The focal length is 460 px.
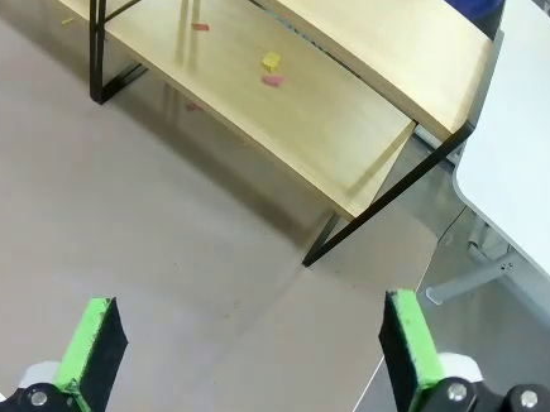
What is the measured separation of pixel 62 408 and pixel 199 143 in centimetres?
61.6

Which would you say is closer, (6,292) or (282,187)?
(6,292)

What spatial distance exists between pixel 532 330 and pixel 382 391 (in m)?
0.895

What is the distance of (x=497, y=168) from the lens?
2.975 feet

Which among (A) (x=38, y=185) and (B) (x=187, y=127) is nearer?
(A) (x=38, y=185)

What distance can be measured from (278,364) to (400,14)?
448 millimetres

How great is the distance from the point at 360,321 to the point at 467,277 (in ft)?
2.070

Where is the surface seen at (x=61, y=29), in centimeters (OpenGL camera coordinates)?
(-36.3, 30.4, -68.5)

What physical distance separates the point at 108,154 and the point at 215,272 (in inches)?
9.01

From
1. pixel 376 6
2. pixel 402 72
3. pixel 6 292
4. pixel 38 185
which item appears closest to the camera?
pixel 402 72

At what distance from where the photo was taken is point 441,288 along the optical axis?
122.9cm

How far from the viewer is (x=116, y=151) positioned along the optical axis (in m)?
0.630

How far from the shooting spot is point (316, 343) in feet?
2.004

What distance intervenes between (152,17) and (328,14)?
27.9 centimetres

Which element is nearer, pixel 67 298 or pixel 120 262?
pixel 67 298

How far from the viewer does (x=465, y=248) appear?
189.0 centimetres

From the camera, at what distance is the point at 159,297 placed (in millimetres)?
568

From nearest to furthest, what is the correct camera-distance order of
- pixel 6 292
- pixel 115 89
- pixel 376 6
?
pixel 376 6, pixel 6 292, pixel 115 89

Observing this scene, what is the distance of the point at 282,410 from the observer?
558 millimetres

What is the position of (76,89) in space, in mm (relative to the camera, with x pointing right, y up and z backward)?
(-307, 182, -650)

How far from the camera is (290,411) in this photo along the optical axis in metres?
0.560

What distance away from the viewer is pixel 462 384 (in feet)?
0.300

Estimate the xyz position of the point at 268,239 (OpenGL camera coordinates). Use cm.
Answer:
(-0.9, -4.8, -65.2)
